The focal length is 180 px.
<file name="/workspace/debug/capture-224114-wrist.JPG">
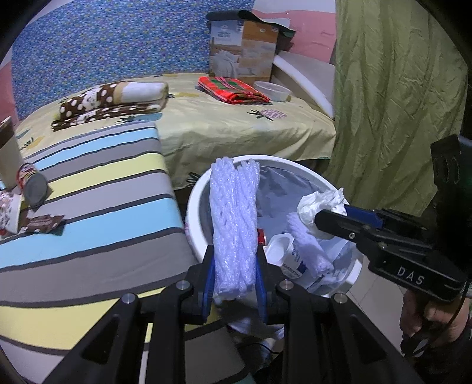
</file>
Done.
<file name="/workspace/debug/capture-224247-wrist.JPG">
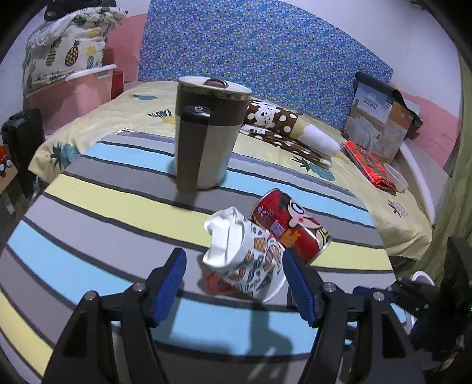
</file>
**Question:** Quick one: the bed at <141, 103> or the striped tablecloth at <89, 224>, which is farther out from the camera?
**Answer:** bed

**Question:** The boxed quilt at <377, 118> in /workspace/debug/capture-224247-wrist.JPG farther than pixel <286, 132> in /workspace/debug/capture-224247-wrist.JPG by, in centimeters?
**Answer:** 19.8

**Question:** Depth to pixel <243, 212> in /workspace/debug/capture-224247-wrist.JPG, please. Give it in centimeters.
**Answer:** 22.9

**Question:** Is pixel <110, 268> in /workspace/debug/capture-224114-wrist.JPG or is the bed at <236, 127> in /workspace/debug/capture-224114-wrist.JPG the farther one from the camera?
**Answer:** bed at <236, 127> in /workspace/debug/capture-224114-wrist.JPG

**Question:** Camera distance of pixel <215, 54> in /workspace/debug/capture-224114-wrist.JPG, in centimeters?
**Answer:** 96.1

